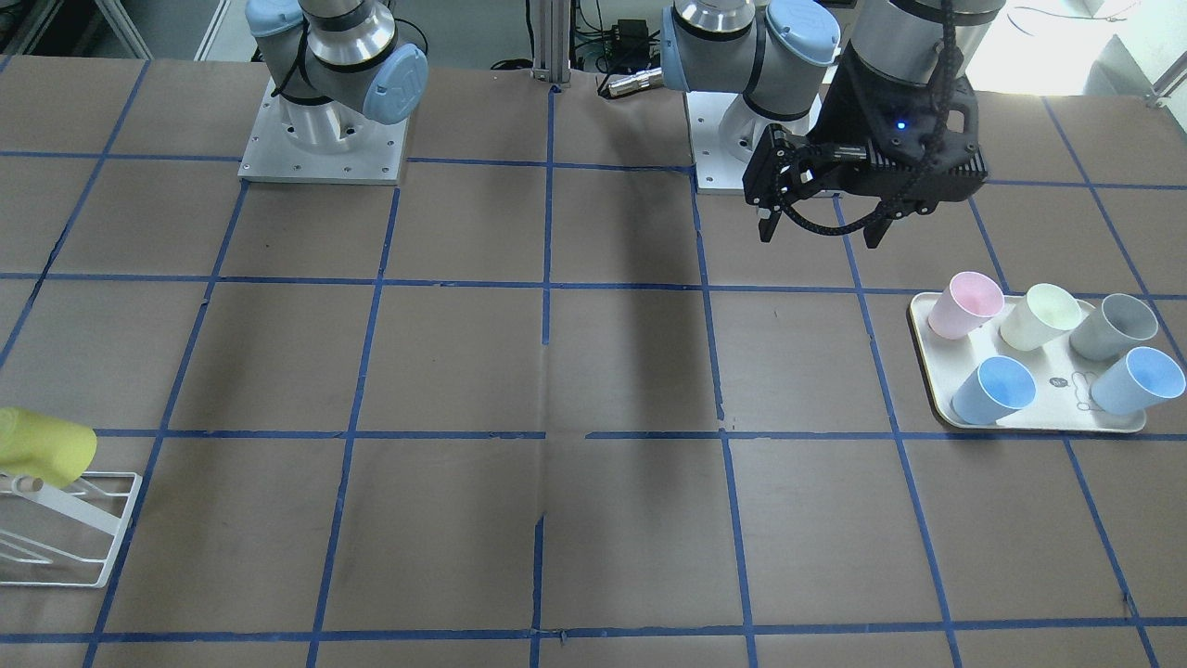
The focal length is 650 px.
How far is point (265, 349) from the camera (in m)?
0.898
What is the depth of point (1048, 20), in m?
2.716
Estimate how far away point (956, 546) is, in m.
0.803
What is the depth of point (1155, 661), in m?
0.747
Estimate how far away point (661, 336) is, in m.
0.937
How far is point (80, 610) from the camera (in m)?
0.719
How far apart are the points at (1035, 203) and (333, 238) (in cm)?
115.5
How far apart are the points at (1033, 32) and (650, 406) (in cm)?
305.4
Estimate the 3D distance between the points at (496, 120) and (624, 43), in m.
1.273
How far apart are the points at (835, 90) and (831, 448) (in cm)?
55.2
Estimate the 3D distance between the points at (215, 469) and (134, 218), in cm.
45.9
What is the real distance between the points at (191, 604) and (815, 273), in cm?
93.4
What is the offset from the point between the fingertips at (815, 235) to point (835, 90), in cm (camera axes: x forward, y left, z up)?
-12.0, 2.8, 7.8
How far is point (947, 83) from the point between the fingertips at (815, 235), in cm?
16.2
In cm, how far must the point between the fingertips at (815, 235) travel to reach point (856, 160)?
17.3
